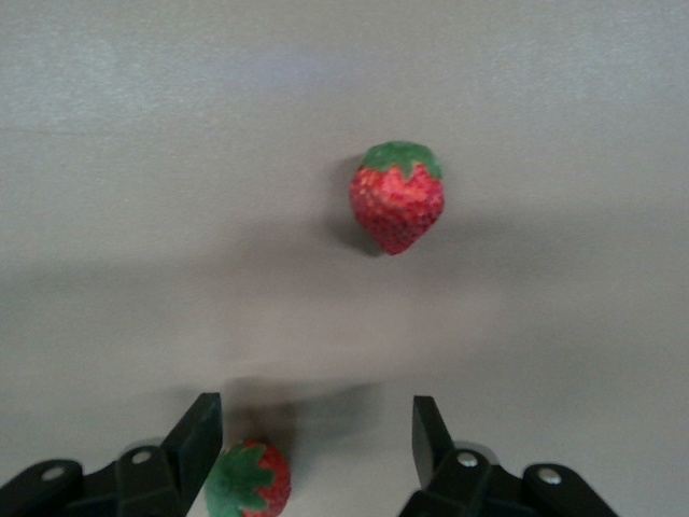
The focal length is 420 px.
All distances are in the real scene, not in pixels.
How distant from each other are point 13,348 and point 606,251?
0.773 ft

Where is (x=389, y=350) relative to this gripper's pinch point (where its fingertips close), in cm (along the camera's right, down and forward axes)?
(2.8, -2.3, 0.6)

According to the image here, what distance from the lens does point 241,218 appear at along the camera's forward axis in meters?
0.153

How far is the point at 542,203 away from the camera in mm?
163

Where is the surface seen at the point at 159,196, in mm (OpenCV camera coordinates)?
(-67, -23, 149)

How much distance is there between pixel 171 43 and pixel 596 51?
0.152m

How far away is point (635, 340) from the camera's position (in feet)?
0.591

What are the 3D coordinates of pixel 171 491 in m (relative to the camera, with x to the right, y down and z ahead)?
(-0.040, 0.053, 0.094)

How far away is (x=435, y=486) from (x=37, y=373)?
153mm

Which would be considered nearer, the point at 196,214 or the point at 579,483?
the point at 579,483

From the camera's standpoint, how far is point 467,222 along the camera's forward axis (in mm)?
162

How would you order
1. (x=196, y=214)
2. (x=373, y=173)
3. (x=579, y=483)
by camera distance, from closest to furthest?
1. (x=579, y=483)
2. (x=373, y=173)
3. (x=196, y=214)

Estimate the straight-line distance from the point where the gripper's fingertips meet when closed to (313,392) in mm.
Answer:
9

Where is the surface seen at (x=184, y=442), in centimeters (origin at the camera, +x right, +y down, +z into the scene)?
(-4.7, 5.3, 12.1)

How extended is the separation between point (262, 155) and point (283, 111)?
0.017 m

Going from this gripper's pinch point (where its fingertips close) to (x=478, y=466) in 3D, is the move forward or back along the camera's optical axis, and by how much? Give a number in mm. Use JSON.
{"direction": "back", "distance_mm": 57}

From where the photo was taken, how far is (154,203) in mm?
149

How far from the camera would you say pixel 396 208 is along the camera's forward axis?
5.06 inches

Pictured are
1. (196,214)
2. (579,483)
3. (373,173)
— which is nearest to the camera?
(579,483)

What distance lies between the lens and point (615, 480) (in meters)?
0.196

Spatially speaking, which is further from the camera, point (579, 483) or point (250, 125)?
point (250, 125)

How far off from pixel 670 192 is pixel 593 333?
0.212ft

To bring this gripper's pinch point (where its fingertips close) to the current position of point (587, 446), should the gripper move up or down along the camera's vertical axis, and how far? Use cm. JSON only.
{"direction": "down", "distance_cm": 2.6}

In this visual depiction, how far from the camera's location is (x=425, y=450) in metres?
0.125

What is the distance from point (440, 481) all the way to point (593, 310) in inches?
4.51

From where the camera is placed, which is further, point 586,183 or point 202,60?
point 586,183

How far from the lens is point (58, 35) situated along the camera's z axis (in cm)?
13.5
